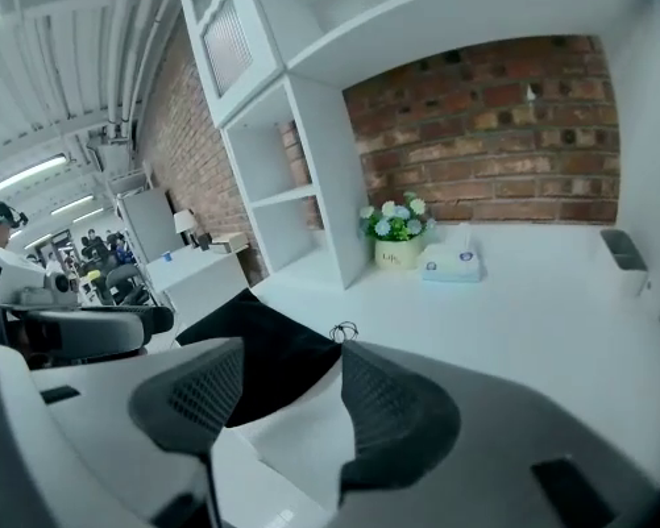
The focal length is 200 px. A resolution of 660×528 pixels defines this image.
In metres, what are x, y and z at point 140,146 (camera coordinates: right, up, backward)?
(-2.817, 1.737, -1.861)

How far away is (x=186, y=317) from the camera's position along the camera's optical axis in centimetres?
93.4

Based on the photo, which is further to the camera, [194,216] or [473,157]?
[194,216]

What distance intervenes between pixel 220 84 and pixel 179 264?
123.6 cm

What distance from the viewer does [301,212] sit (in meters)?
0.727

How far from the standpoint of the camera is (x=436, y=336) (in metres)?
0.326

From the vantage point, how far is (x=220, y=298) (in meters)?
1.096

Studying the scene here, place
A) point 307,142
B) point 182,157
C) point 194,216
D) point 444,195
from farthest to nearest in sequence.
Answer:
point 194,216 > point 182,157 > point 444,195 > point 307,142

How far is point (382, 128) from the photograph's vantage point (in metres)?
0.522

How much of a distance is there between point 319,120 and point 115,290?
2.787 m

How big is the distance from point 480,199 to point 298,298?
1.876 ft

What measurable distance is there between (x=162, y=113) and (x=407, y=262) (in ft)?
7.474

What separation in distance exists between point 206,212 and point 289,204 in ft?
3.883

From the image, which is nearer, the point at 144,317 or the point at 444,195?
the point at 144,317

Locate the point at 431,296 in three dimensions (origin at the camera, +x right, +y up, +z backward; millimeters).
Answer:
(214, -71, -408)

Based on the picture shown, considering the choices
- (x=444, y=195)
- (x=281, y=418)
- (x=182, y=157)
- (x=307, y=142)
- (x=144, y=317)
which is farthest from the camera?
(x=182, y=157)

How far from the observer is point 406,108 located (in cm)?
45.8

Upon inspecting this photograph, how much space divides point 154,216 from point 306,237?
6.803 ft

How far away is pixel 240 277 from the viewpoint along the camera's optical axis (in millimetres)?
1191

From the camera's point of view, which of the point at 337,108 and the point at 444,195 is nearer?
the point at 337,108

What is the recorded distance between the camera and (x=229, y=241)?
1112 millimetres

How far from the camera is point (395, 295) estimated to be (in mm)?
442

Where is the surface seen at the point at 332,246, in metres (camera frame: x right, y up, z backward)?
(0.006, 0.039, -0.451)
